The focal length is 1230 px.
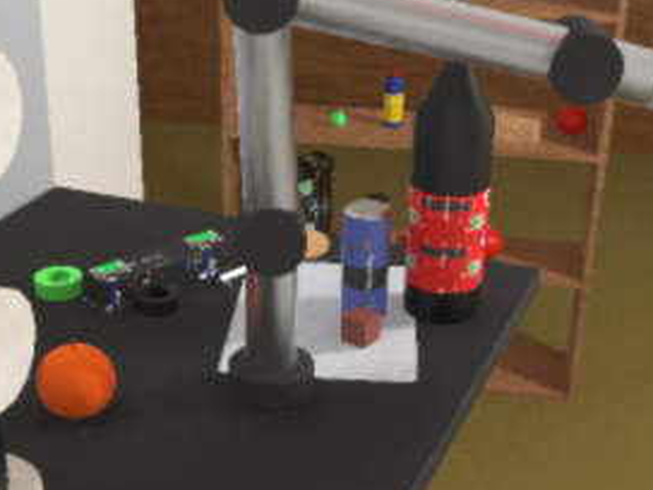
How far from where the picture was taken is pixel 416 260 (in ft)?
4.571

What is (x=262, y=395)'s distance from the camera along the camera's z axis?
121.8cm

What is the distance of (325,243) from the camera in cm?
160.2

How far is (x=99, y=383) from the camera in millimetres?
1177

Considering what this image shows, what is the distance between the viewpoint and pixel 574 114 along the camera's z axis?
9.369ft
